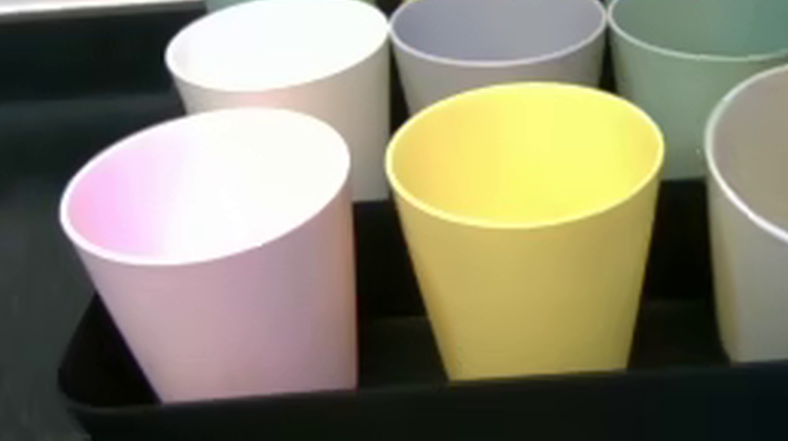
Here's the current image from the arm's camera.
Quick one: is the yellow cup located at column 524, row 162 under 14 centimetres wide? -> Yes
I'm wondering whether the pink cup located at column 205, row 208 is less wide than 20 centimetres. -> Yes
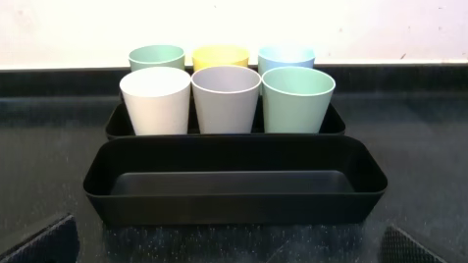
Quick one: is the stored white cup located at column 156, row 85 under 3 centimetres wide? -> No
